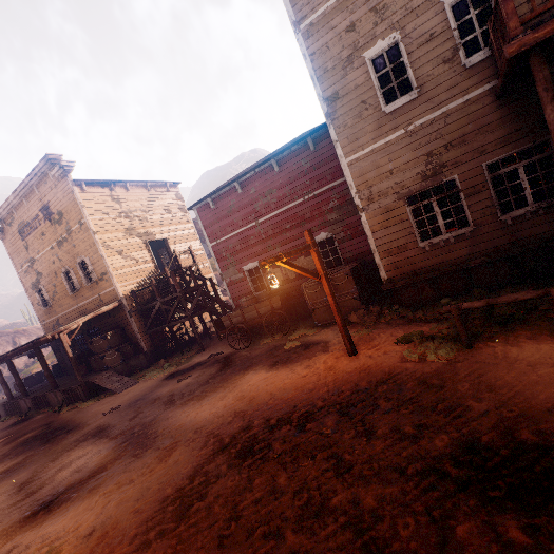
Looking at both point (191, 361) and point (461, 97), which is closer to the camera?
point (461, 97)

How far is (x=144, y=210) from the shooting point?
2209cm

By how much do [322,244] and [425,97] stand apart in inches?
1418

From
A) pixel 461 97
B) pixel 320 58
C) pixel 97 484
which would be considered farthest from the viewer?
pixel 320 58

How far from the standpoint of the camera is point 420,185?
9.74 meters

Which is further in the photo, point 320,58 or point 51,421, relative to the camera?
point 51,421

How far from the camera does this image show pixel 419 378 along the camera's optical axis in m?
6.15

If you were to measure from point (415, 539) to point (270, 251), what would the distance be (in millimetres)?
13401

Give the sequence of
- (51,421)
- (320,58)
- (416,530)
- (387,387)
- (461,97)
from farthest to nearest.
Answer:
(51,421) → (320,58) → (461,97) → (387,387) → (416,530)

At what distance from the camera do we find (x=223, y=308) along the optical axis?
1962 centimetres

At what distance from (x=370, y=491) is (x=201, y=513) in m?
2.46

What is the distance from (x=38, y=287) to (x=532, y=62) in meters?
26.9

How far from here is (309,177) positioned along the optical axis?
1423 cm

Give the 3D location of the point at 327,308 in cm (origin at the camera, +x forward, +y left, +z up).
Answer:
(1278, -192, -123)

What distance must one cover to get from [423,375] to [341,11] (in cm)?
979

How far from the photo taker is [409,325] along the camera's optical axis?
364 inches

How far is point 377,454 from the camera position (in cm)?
450

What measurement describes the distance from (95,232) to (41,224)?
16.6 feet

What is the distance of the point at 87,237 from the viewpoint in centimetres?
1903

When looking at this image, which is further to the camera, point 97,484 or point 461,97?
point 461,97

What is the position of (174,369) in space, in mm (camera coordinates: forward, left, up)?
(15551, 4820, -4404)

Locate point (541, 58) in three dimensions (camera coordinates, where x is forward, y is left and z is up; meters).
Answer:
(6.04, -4.45, 3.65)

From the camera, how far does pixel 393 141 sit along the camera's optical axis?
9.84 m
